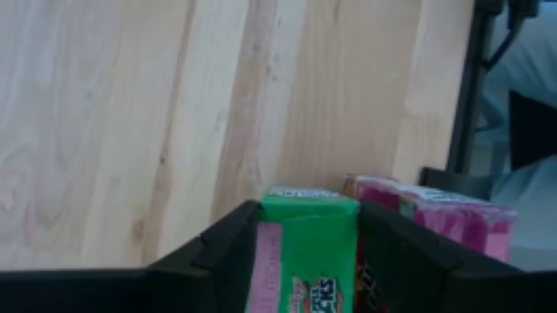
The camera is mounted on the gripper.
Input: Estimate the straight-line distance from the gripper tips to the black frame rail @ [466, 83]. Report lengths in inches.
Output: approx 8.3in
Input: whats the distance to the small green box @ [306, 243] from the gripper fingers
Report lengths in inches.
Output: Something like 0.5in.
